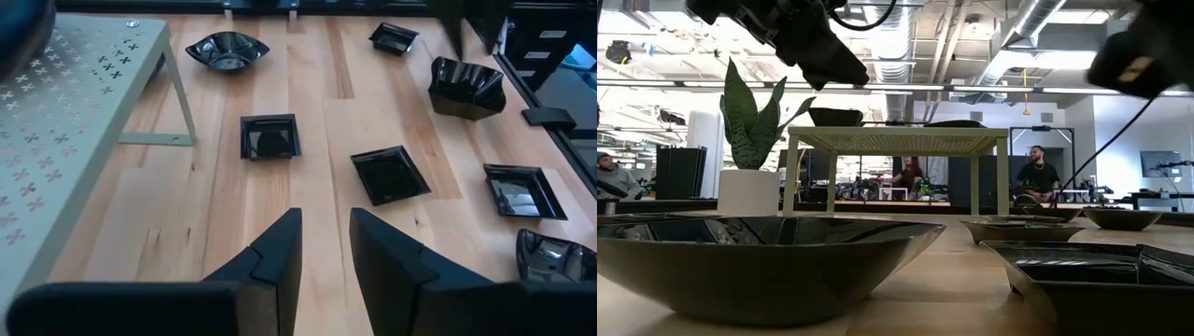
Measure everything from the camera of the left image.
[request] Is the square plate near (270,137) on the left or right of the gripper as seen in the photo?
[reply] left
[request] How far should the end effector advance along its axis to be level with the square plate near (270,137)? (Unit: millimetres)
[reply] 231 mm
